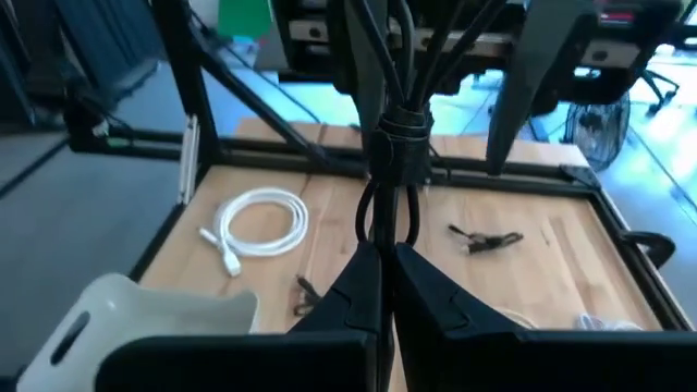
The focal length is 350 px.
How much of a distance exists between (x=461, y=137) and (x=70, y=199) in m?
1.98

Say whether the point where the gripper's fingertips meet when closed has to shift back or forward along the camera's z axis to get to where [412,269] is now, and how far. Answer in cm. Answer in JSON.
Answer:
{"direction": "back", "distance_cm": 2.4}

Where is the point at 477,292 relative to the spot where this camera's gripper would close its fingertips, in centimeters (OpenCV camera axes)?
(16.6, 12.0, 40.0)

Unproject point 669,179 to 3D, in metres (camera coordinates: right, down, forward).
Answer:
(1.989, -0.112, 2.216)

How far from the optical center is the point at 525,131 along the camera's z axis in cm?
252.0

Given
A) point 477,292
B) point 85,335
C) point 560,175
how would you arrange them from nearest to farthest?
1. point 85,335
2. point 477,292
3. point 560,175

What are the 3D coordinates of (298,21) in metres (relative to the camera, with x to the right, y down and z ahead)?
(-0.030, -0.094, 0.189)

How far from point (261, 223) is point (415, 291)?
1.776ft

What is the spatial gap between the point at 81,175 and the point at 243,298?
6.779ft

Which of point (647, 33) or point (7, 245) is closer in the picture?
point (647, 33)

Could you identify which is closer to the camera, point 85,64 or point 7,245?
point 7,245

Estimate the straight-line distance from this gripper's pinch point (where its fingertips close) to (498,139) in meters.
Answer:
0.07

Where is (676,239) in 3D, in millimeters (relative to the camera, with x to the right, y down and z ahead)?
(1687, 222, 1835)

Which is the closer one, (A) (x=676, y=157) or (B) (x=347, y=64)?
(B) (x=347, y=64)

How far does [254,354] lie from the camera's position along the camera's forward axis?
0.04m

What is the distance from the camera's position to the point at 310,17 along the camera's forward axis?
0.618ft

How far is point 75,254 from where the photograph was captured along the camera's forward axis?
153.8cm

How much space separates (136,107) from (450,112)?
89.37 inches

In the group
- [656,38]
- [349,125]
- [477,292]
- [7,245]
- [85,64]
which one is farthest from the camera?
[85,64]

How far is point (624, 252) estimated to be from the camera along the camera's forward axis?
567 mm

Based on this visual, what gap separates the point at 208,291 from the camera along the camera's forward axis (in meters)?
0.49

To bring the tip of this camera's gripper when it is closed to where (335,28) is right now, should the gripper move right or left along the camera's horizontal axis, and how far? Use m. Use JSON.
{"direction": "left", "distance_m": 0.020}

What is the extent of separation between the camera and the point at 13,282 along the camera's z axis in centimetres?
142.9

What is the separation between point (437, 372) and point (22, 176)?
8.464ft

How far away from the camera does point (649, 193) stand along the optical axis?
2.10m

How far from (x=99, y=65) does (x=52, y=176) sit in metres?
1.00

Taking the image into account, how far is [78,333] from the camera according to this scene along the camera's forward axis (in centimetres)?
38.2
